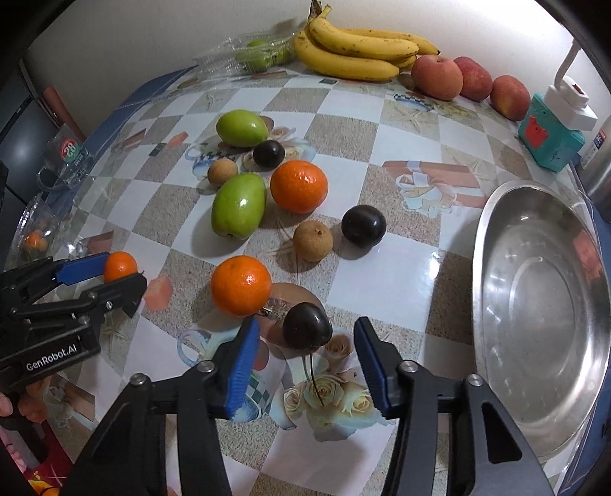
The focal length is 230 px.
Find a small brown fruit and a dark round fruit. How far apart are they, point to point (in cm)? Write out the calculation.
Small brown fruit: pixel (312, 238), depth: about 13.7 cm
Dark round fruit: pixel (363, 223), depth: about 13.8 cm
Difference in the image plane: about 3.3 cm
Depth difference = 13.8 - 13.7 = 0.1 cm
Total distance = sqrt(difference in the image plane^2 + depth difference^2) = sqrt(3.3^2 + 0.1^2) = 3.3 cm
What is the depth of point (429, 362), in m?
0.121
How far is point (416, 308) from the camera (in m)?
0.134
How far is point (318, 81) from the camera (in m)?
0.246
